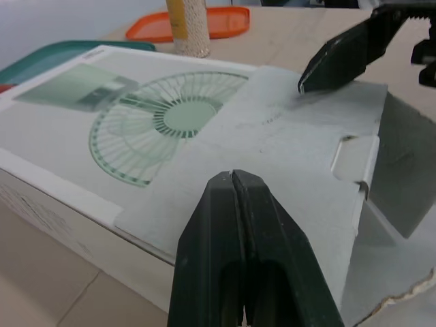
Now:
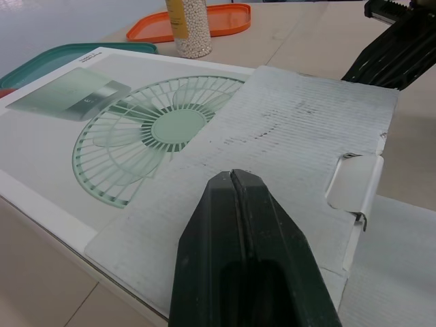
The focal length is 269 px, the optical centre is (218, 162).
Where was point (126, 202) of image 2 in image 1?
[147, 182]
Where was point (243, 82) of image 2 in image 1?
[247, 78]
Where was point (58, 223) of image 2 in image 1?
[82, 202]
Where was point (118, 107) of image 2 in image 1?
[128, 100]
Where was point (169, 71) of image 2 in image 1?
[175, 67]
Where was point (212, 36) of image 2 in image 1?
[211, 38]
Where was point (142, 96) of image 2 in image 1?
[151, 90]
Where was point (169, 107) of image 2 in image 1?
[178, 100]
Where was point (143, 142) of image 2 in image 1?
[157, 130]
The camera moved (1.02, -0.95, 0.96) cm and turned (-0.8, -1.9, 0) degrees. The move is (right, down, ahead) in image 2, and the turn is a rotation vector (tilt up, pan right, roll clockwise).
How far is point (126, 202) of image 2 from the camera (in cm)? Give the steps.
Match in image 1: (147, 182)
Lens distortion: small
With the camera's turn undone = (147, 182) rotated by (0.8, 1.9, 0) degrees = (157, 178)
Disparity in x = 157 - 126 = 31 px
Pixels from centre = 157 - 218 = -61 px
Depth = (focal length * move right - pixels from centre * move ahead) / disparity = (269 * 1.02 - (-61) * 0.96) / 31 = (274.38 - (-58.56)) / 31 = 332.94 / 31 = 10.7 cm
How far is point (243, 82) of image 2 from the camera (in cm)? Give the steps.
Match in image 1: (247, 78)
Lens distortion: small
With the camera's turn undone = (247, 78) rotated by (0.8, 1.9, 0) degrees = (256, 74)
Disparity in x = 256 - 243 = 13 px
Pixels from centre = 256 - 218 = 38 px
Depth = (focal length * move right - pixels from centre * move ahead) / disparity = (269 * 1.02 - 38 * 0.96) / 13 = (274.38 - 36.48) / 13 = 237.9 / 13 = 18.3 cm
